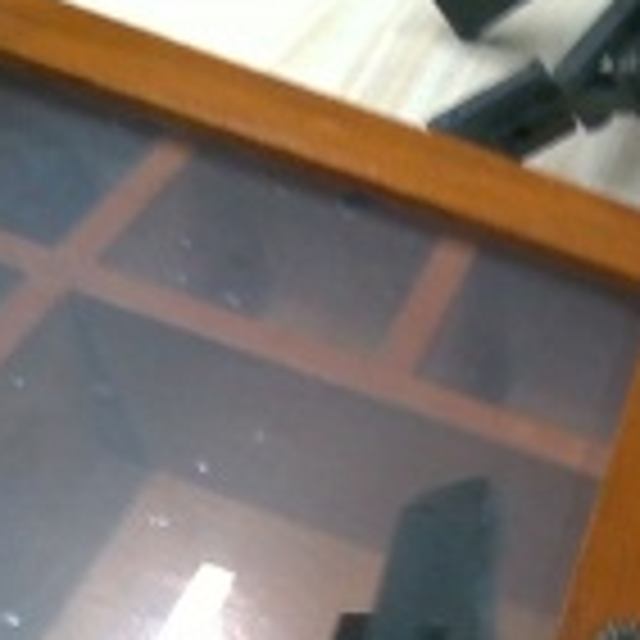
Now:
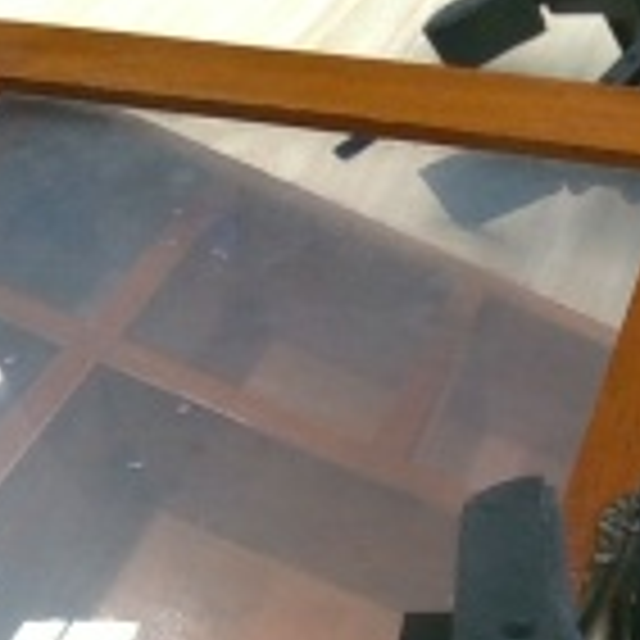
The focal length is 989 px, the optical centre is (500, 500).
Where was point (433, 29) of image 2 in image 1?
out of view
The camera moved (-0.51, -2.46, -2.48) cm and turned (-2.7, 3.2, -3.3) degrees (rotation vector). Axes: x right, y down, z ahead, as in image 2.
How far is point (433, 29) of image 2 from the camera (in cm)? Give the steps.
In image 1: out of view, so can't triangulate
Depth: about 36.0 cm
